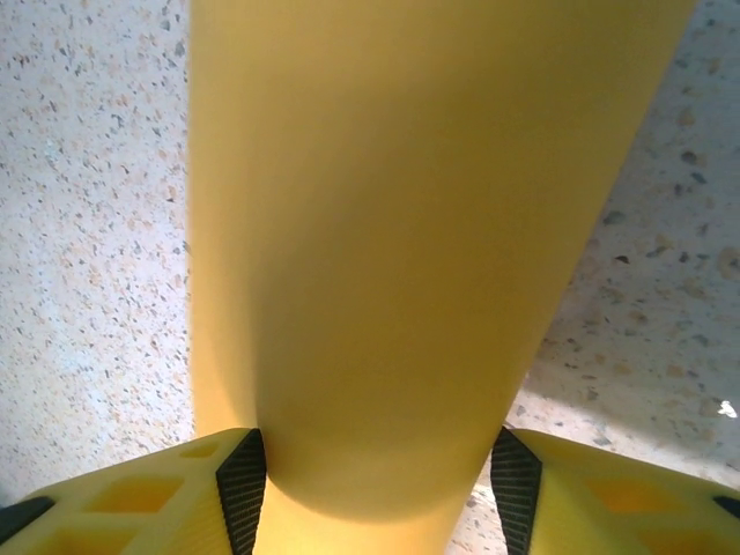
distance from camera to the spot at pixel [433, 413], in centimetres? about 8.9 centimetres
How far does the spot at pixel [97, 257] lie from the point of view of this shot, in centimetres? about 17.5 centimetres
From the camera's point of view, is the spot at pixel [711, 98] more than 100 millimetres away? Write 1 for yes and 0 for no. 0
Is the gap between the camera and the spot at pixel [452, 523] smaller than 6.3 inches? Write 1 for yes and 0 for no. 1
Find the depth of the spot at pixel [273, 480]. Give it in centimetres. about 10.2 centimetres
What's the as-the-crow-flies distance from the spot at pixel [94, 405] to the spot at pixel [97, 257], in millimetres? about 89 millimetres
